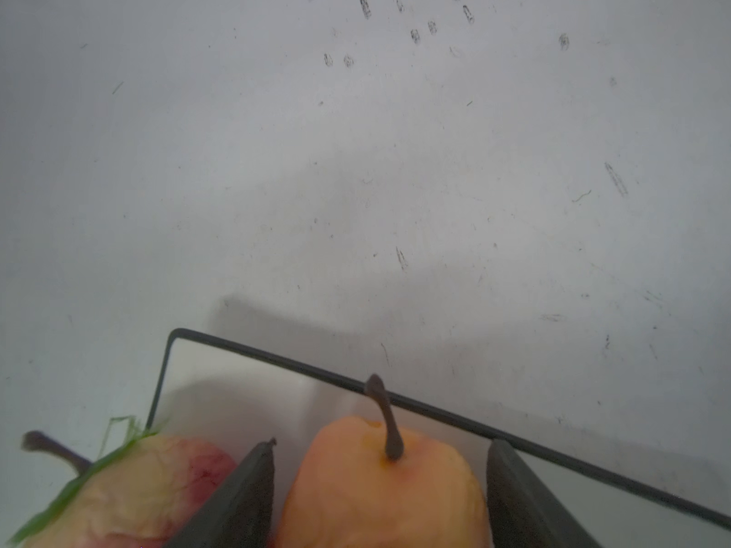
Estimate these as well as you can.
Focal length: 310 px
[request] The spot at (65, 84) vs the spot at (25, 223): how much deeper into the scene is the first? A rough figure will do. Write numbers in words.
[reply] Three centimetres
